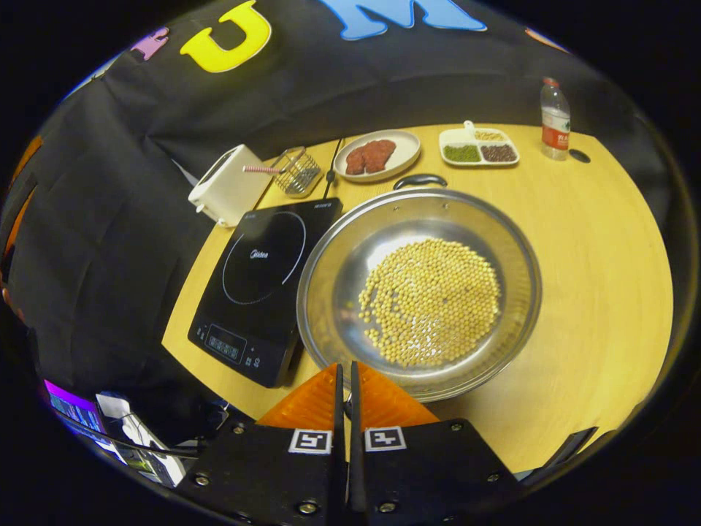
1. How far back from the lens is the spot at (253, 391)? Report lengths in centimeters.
30.0
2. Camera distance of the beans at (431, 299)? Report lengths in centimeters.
26.6
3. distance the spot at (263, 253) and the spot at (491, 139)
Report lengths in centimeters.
55.5
